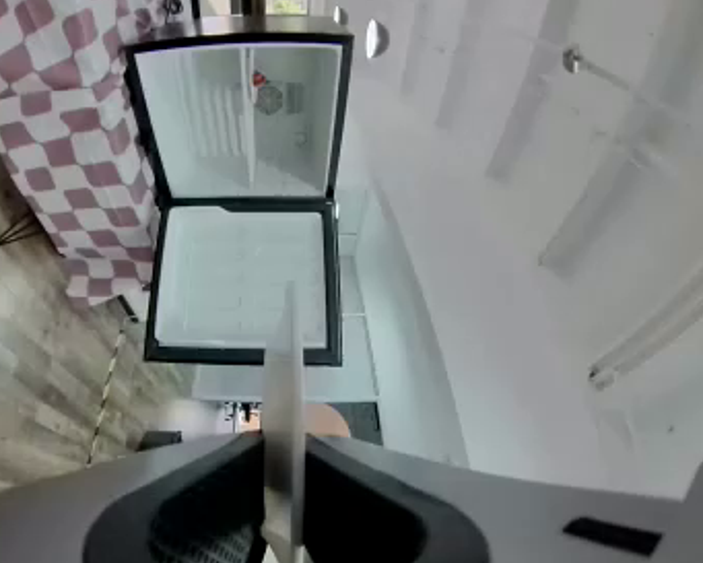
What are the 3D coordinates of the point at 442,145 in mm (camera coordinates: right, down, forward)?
(1188, -1706, 3828)

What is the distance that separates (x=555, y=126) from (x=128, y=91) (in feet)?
11.26

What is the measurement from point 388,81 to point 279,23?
3835 millimetres

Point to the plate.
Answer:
(279, 432)

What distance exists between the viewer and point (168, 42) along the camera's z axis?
1.474 feet

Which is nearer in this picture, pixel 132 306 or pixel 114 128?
pixel 114 128

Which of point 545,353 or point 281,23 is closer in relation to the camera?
point 281,23

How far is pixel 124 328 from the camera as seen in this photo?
1.78m

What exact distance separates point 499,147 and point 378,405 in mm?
3394

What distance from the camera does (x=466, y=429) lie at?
1.96 metres

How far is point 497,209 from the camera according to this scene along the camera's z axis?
352.5 centimetres

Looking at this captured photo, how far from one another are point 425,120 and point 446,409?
3384mm

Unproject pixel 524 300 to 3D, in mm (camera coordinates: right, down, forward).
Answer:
(1560, 160, 2734)

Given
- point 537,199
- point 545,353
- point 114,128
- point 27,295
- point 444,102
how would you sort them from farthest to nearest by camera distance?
point 444,102
point 537,199
point 545,353
point 27,295
point 114,128

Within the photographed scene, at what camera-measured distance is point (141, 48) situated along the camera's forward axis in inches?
17.30

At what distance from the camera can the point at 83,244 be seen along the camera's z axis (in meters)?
0.67

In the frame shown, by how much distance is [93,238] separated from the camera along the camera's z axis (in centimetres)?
65.8

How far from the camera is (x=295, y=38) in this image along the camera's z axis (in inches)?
19.96
